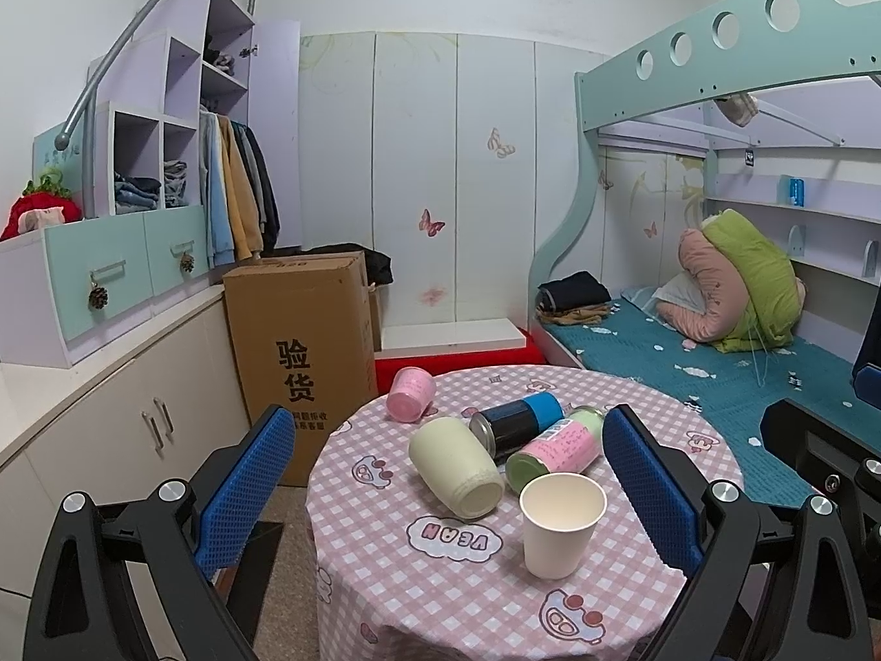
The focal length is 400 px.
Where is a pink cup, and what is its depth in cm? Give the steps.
Position in the image: (411, 394)
Endpoints: (390, 387), (431, 403)
Apparent size = √((431 - 390)² + (403 - 387)²) = 44 px
Real size ≈ 6.5 cm
Distance = focal length × real size / apparent size = 400 × 6.5 / 44 = 59.1 cm
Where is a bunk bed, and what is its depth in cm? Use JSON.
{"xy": [739, 372], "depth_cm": 115.7}
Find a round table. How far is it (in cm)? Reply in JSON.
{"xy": [448, 611], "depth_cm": 25.8}
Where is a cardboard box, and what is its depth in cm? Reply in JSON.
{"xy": [300, 358], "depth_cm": 119.5}
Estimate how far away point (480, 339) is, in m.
1.73
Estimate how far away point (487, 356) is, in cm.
164.2
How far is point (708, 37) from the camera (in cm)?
81.0
